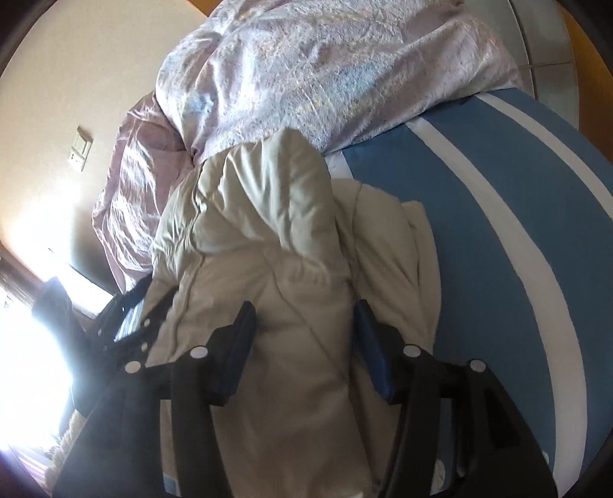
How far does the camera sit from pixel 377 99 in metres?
0.25

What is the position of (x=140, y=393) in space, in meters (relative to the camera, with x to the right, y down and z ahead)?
(-0.056, 0.048, 0.053)

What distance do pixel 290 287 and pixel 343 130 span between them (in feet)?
0.82

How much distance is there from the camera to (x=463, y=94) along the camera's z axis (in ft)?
0.73

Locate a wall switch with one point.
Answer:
(81,149)

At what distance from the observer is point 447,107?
0.798ft

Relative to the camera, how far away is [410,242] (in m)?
0.14

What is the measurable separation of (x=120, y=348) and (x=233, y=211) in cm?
15.1

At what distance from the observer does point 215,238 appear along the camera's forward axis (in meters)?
0.16

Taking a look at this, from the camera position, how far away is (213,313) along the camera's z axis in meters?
0.13

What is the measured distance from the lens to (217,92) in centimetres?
29.9

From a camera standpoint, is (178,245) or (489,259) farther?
(178,245)

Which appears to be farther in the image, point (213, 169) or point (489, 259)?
point (213, 169)

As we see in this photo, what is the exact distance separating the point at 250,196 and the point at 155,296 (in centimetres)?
14.2

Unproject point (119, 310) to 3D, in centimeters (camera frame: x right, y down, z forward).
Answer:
(-21.3, 6.8, 20.1)

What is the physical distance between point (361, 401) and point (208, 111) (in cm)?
44.2

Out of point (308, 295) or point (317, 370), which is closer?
point (317, 370)

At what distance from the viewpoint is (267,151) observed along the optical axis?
13.6 centimetres
